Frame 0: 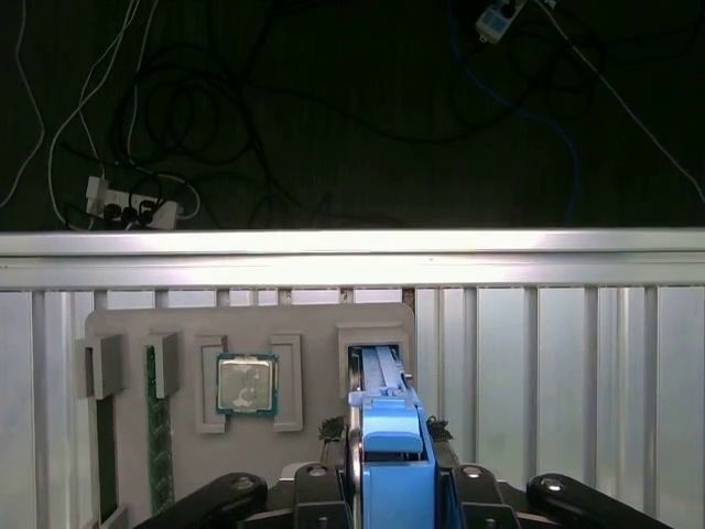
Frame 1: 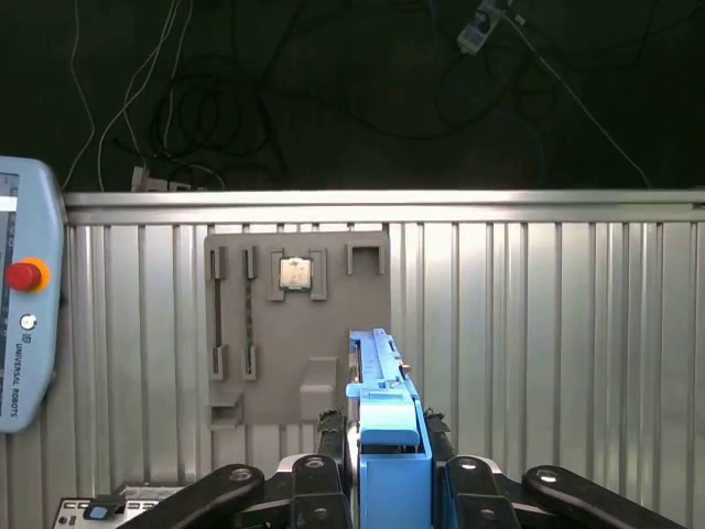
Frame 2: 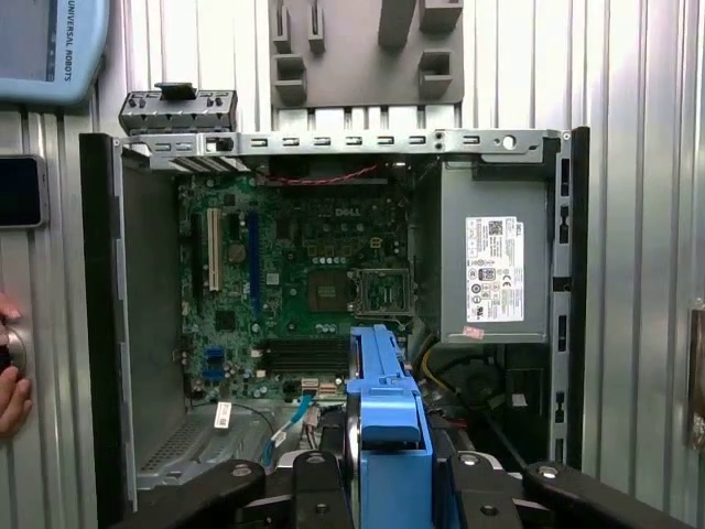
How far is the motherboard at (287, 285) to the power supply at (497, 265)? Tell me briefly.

9.0 inches

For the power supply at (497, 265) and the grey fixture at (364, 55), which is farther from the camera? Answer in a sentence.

I'd go with the grey fixture.

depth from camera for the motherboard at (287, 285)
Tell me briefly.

Somewhere near 18.3 inches.

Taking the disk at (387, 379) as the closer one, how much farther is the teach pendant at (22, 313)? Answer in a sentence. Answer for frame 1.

The teach pendant at (22, 313) is 11.5 inches farther back.

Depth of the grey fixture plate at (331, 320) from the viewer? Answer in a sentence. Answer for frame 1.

I'd estimate 19.2 inches.

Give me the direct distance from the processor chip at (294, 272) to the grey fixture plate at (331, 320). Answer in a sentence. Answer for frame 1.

That's roughly 2.6 inches.

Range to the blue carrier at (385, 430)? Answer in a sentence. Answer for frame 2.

I'd estimate 4.8 inches.

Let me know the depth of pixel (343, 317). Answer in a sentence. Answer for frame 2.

It's about 18.4 inches away.

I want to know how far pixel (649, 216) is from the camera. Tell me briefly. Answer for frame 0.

Somewhere near 44.0 inches.

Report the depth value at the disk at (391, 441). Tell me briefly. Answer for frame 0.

Maybe 4.9 inches.

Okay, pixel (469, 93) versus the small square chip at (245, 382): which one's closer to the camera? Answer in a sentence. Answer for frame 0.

The small square chip at (245, 382) is nearer the lens.

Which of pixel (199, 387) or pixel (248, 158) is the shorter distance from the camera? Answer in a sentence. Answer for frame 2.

Pixel (248, 158) is the nearer one.

